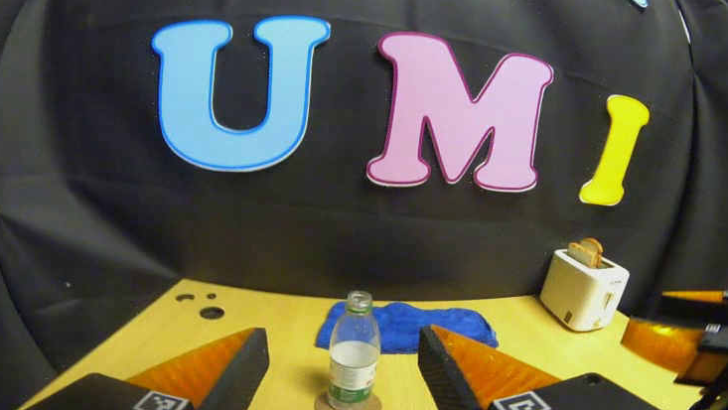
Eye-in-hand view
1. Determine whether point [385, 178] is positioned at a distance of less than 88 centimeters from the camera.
yes
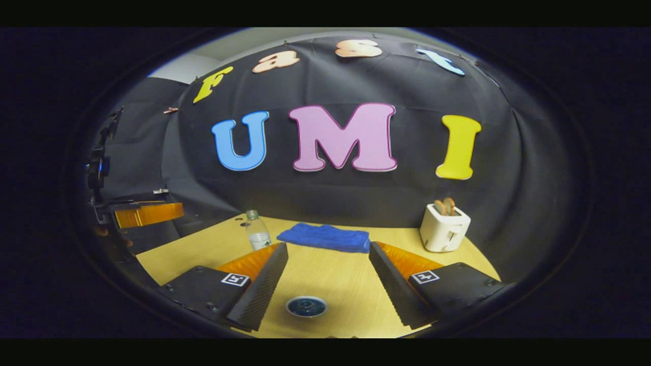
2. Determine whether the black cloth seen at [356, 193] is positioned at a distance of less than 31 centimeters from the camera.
no
